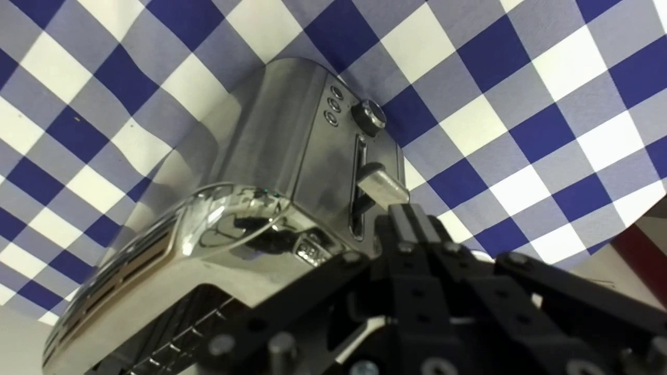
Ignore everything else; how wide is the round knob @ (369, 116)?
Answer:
Around 2.4 centimeters.
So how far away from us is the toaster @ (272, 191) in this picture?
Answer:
Around 17.0 centimeters.
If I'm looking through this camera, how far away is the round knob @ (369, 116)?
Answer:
Around 26.4 centimeters.
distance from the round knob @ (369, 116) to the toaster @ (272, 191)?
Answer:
Around 11.9 centimeters.
